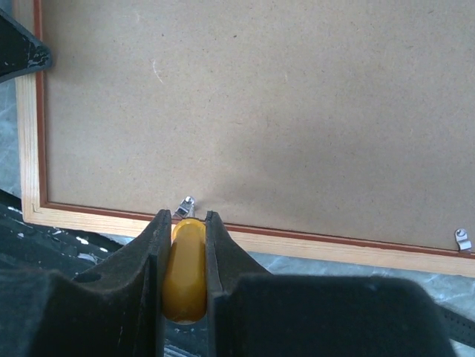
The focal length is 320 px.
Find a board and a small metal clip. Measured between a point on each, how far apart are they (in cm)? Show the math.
Board: pixel (326, 129), depth ≈ 21.3 cm
Small metal clip: pixel (461, 237), depth ≈ 22.6 cm
Offset in the image plane ≈ 12.6 cm
Depth offset = 22.6 − 21.3 = 1.3 cm
Total distance = √(offset in the image plane² + depth offset²) = √(12.6² + 1.3²) = 12.7 cm
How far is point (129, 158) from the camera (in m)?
0.226
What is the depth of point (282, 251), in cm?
22.9
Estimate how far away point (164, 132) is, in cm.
22.0
